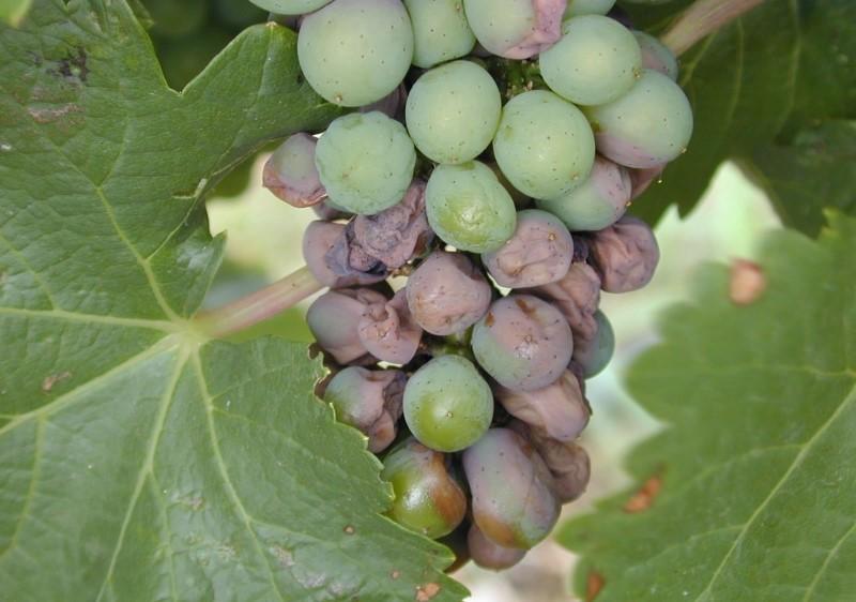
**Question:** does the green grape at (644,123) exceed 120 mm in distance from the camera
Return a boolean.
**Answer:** True

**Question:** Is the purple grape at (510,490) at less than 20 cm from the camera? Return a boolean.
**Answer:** False

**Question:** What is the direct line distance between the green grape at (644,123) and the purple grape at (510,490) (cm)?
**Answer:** It comes to 5.8 cm.

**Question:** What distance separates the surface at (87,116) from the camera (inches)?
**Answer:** It's roughly 11.1 in from the lens.

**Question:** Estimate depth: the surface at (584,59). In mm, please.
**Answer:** Depth: 263 mm.

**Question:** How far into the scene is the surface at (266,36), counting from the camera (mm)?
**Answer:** 276 mm.

